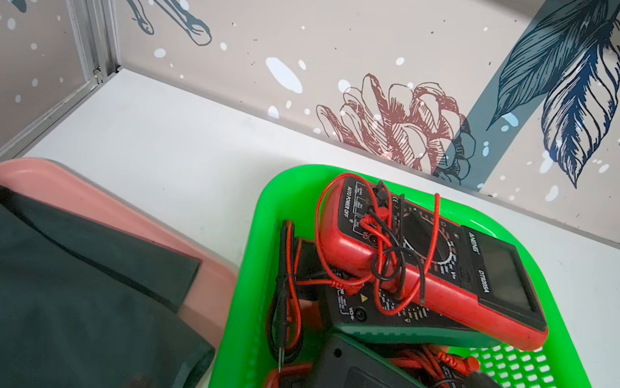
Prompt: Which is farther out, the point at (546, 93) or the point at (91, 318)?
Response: point at (546, 93)

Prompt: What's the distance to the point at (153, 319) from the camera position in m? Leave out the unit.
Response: 0.252

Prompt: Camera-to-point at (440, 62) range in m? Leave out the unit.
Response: 0.454

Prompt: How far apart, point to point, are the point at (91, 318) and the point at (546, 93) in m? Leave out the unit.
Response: 0.585

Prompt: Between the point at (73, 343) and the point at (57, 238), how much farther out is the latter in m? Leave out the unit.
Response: 0.052

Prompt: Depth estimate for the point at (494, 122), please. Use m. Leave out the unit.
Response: 0.495

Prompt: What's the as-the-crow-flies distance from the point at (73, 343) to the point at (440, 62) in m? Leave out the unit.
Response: 0.496

